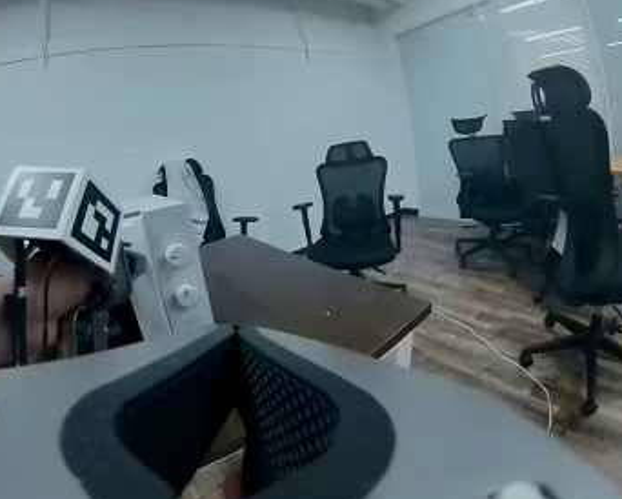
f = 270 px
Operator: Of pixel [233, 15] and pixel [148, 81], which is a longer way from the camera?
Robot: Pixel [233, 15].
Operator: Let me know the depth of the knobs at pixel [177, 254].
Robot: 42 centimeters.
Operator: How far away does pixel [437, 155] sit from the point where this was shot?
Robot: 322 centimeters.
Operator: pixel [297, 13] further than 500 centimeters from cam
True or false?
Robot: False.
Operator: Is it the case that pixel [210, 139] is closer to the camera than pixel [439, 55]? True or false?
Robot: True.
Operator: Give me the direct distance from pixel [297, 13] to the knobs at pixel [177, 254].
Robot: 314 centimeters.
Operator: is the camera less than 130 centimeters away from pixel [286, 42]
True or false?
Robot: False.
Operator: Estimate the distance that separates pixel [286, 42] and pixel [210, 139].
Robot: 135 centimeters.
